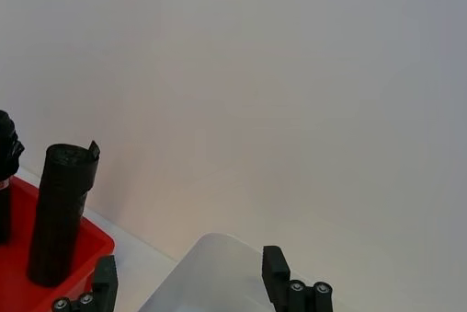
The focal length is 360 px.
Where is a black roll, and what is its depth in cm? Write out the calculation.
Pixel: (67, 179)
Edge pixels: (37, 207), (80, 216)
Size in pixels = sqrt((80 - 37)**2 + (216 - 207)**2) = 44 px
Real size ~ 4.3 cm
Depth = focal length * real size / size in pixels = 360 * 4.3 / 44 = 35.2 cm
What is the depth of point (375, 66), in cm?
31.4
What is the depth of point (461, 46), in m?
0.284
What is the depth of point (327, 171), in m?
0.361
